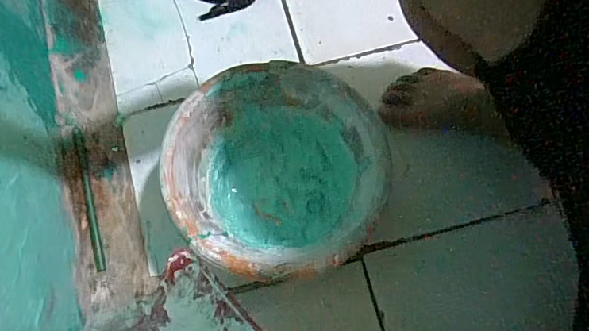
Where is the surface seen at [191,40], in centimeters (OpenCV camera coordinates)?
(-16.7, -20.2, 71.1)

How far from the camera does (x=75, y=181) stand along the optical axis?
642 mm

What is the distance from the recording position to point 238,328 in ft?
0.98

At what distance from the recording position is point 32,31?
26.08 inches

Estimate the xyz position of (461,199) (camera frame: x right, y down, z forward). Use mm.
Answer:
(247, 51, 668)

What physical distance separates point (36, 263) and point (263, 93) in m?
0.33

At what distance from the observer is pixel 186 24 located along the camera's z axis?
0.71 m

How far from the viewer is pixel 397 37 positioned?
2.410 ft

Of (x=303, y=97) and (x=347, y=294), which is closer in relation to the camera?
(x=303, y=97)

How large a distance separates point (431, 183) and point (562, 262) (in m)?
0.20

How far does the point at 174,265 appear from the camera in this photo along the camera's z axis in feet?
1.12

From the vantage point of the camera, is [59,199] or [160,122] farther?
[160,122]

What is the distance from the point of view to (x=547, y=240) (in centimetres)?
63.7

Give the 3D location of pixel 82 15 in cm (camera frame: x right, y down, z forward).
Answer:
(-35.2, -25.0, 72.3)

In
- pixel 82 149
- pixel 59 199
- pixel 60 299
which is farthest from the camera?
pixel 82 149

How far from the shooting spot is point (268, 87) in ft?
1.77

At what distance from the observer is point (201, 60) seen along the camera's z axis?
702mm

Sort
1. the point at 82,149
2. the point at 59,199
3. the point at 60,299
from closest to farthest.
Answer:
the point at 60,299 < the point at 59,199 < the point at 82,149

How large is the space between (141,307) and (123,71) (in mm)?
468

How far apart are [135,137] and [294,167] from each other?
0.819 ft

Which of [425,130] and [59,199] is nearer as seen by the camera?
[59,199]

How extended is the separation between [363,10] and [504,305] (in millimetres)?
500

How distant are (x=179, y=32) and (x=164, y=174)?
322 mm
